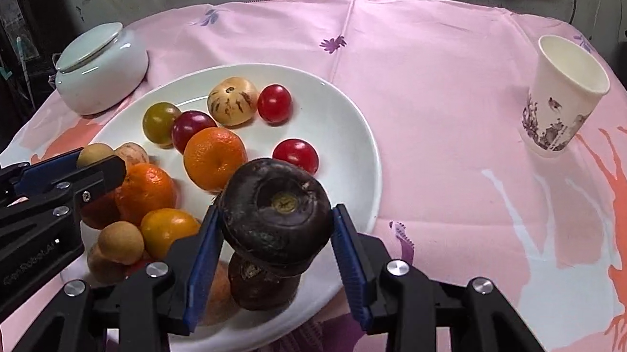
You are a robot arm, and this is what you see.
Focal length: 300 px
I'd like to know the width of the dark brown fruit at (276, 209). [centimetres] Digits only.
4.4
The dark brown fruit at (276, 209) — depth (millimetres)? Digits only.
108
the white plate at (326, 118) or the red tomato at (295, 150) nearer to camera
red tomato
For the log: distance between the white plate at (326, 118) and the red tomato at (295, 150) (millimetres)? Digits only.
48
